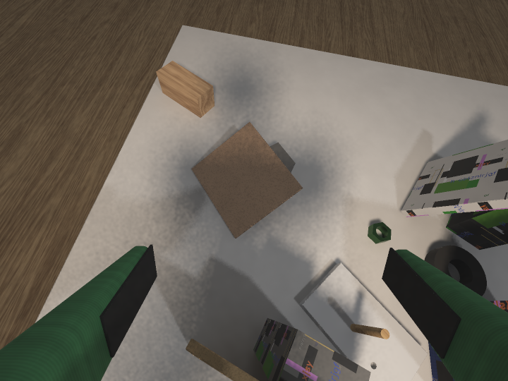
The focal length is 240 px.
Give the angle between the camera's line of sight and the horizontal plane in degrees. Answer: 64
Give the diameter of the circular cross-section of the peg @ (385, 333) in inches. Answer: 0.3
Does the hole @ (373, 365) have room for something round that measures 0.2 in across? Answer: Yes
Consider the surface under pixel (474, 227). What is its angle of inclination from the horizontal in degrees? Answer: 90
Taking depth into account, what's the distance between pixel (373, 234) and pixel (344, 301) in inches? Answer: 4.0
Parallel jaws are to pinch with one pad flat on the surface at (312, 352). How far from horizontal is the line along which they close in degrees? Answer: 90
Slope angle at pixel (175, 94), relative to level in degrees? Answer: 90
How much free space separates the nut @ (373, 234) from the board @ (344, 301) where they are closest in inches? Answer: 2.6
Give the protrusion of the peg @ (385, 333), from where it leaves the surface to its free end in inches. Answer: 2.4
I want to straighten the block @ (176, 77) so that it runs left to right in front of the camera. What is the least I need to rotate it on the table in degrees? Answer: 36
